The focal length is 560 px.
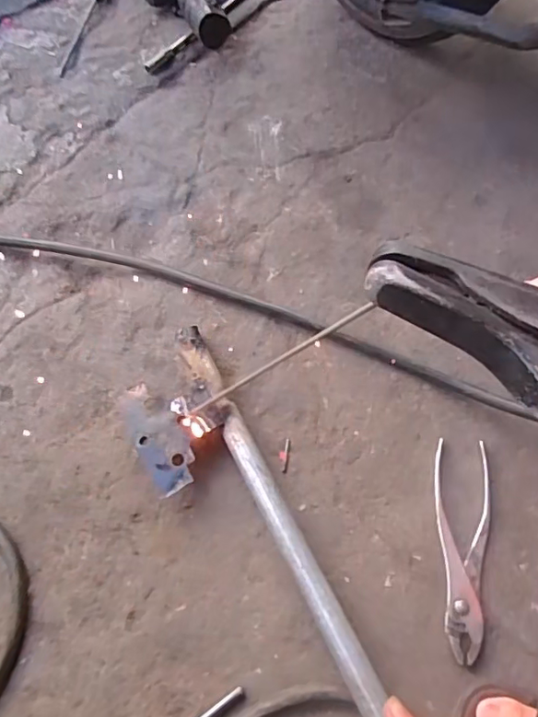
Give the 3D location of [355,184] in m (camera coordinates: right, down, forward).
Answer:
(0.109, -0.215, 0.680)

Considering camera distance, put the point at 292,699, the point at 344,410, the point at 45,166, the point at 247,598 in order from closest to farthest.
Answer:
the point at 292,699 → the point at 247,598 → the point at 344,410 → the point at 45,166

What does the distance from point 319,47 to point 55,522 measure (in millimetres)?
698

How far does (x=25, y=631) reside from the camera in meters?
0.516

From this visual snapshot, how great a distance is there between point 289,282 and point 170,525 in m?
0.287

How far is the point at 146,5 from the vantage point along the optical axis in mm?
836

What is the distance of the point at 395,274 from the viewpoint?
307 mm

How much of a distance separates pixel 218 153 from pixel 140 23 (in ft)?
0.922

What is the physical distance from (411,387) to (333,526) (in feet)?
0.528

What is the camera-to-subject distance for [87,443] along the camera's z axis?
22.82 inches

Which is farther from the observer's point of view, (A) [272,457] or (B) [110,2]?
(B) [110,2]

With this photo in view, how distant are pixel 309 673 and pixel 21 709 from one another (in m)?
0.249

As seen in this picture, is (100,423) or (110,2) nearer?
(100,423)

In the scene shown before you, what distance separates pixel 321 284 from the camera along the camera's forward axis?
0.623 meters

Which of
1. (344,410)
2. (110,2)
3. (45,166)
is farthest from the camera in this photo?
(110,2)

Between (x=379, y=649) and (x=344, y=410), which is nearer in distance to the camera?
(x=379, y=649)

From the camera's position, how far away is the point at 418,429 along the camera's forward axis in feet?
1.813

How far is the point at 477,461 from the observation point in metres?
0.533

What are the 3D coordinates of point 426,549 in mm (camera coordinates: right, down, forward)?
(148, 178, 510)

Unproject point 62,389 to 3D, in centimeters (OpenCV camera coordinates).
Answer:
(-21.5, 3.3, 60.3)

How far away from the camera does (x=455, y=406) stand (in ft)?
1.834

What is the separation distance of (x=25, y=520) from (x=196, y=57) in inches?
25.61

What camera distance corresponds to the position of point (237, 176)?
699 millimetres
